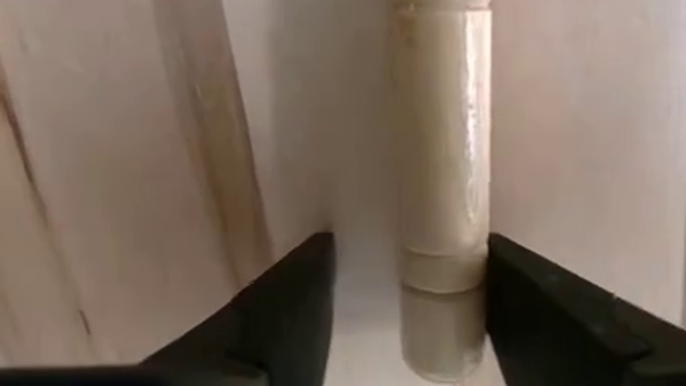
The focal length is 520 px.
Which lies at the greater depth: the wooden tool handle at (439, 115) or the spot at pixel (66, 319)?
the spot at pixel (66, 319)

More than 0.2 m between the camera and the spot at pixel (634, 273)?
no

